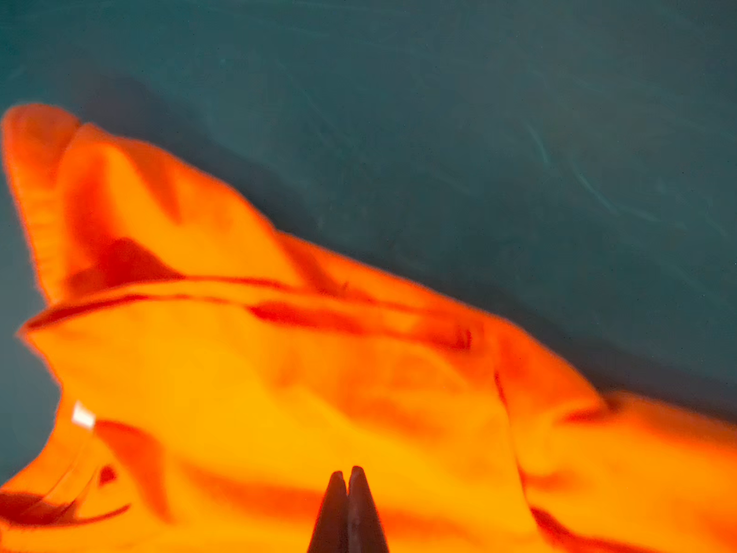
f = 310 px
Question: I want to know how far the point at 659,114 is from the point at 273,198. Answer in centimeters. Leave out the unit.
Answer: 13.0

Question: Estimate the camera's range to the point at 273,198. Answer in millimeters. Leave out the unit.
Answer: 118

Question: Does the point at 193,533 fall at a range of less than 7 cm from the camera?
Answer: No

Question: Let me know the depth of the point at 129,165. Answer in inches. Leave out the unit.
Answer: 3.8

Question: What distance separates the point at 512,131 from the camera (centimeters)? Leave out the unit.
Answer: 10.8

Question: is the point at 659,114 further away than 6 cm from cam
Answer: Yes

